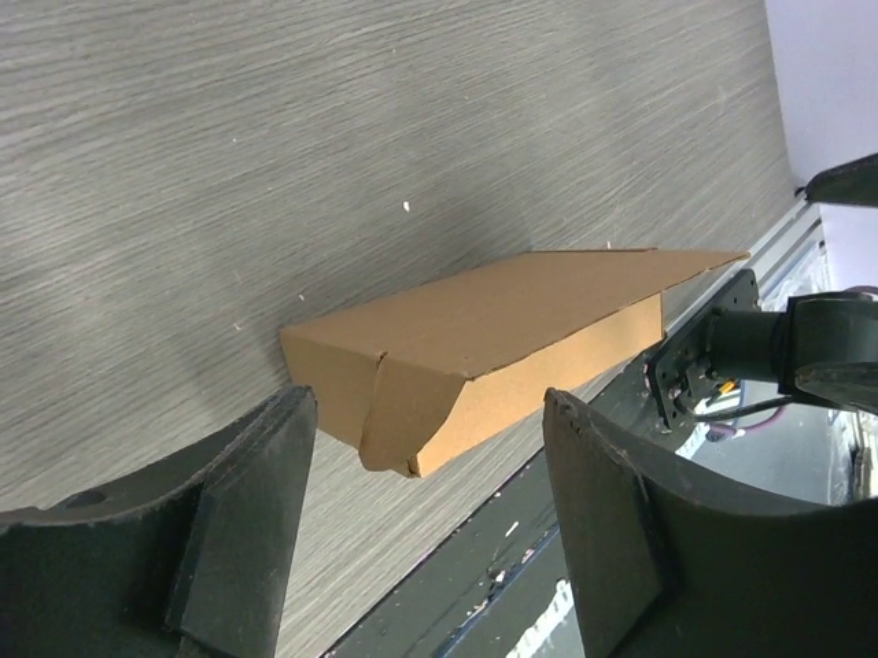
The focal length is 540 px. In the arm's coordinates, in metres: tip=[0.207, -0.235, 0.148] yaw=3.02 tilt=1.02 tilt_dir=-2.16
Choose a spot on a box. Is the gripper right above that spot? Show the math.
Box: at (421, 370)
Going straight down, the gripper lands at: (264, 368)
Gap right in the image ≈ 0.017 m
Gap up in the image ≈ 0.005 m
Image right, in the arm's axes = (cos(yaw), sin(yaw)) = (cos(3.02), sin(3.02)) = (-0.993, 0.121)
Image up, in the arm's axes = (-sin(yaw), cos(yaw)) = (-0.121, -0.993)
Move = gap right × image right + gap up × image up = 0.017 × (-0.993, 0.121) + 0.005 × (-0.121, -0.993) = (-0.017, -0.003) m
New position = tip + move = (0.207, -0.235) + (-0.017, -0.003) = (0.190, -0.238) m
Length of the move = √((-0.017)² + (-0.003)²) = 0.017 m
Lined up (within 0.02 m)? 0.017 < 0.02, so yes
